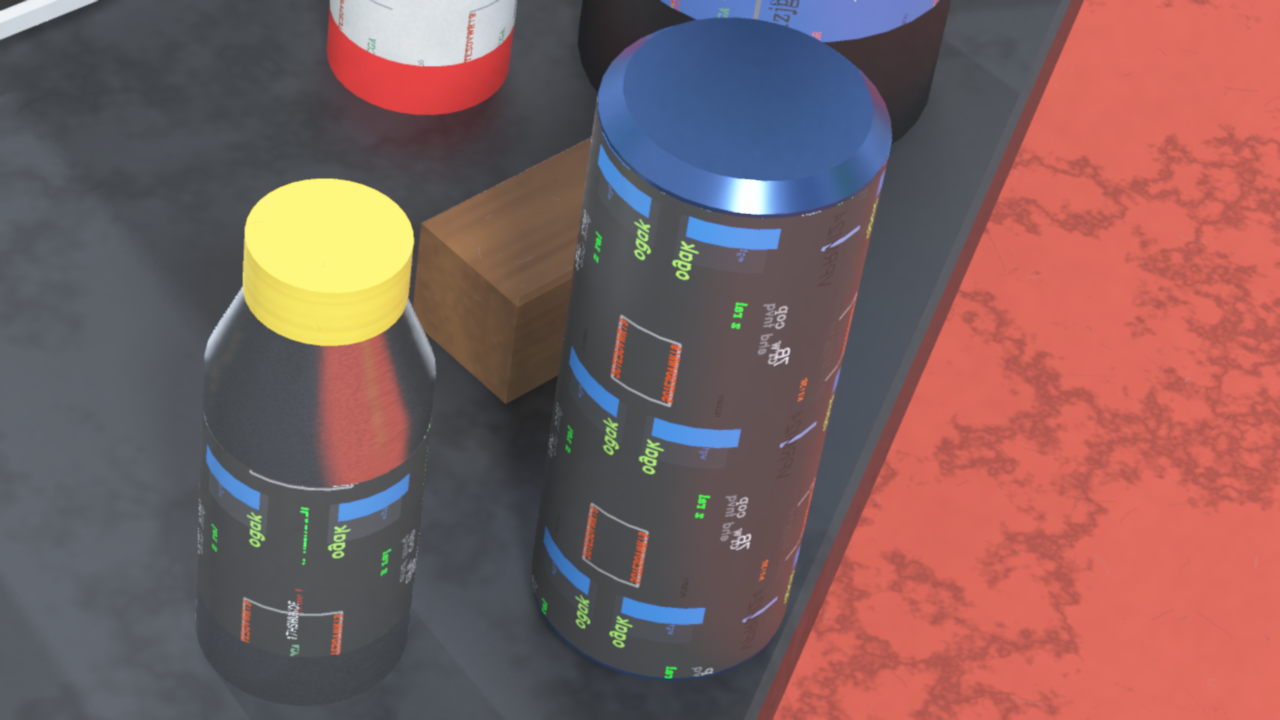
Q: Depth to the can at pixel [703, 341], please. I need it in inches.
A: 23.1 inches.
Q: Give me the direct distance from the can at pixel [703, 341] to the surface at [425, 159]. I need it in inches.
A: 7.5 inches.
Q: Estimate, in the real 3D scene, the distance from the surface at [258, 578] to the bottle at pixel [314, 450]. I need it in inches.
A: 1.5 inches.
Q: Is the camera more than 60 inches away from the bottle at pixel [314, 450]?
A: Nope.
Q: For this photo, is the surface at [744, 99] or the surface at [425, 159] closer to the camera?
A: The surface at [744, 99].
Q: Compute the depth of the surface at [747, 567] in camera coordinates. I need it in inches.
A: 25.0 inches.
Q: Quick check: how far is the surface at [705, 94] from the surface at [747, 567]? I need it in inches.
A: 4.1 inches.
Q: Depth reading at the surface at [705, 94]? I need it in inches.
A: 22.8 inches.
